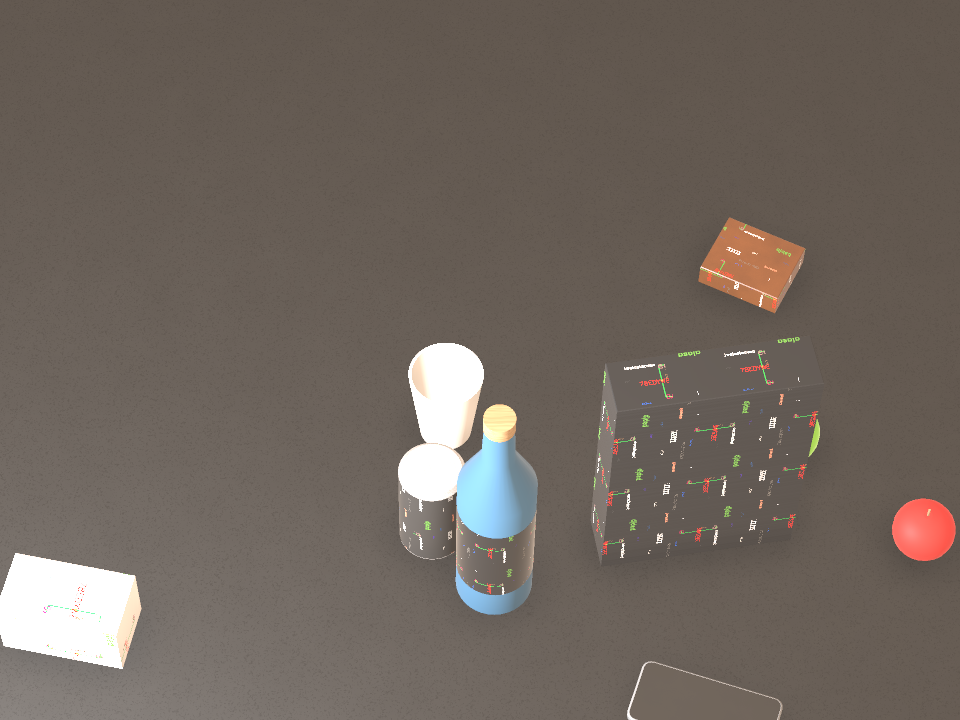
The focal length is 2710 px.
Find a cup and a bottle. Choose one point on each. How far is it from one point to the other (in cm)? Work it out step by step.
Cup: at (446, 392), depth ≈ 278.3 cm
Bottle: at (496, 520), depth ≈ 251.8 cm
Difference across the image ≈ 12.6 cm
Depth difference = 278.3 - 251.8 = 26.5 cm
Distance = √(difference across the image² + depth difference²) = √(12.6² + 26.5²) = 29.3 cm
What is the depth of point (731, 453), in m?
2.561
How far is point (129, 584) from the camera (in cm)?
260.6
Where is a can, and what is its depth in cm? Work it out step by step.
Position in the image: (429, 500)
Edge pixels: (399, 497), (456, 503)
Apparent span = √((456 - 399)² + (503 - 497)²) = 57 px
Physical span ≈ 5.6 cm
Depth = focal length · physical span / apparent span = 2710 · 5.6 / 57 = 266.2 cm
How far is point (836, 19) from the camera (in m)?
3.107
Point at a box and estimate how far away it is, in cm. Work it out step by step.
Position in the image: (69, 610)
Edge pixels: (60, 656), (77, 565)
Apparent span = √((77 - 60)² + (656 - 565)²) = 93 px
Physical span ≈ 9.3 cm
Depth = focal length · physical span / apparent span = 2710 · 9.3 / 93 = 271.0 cm
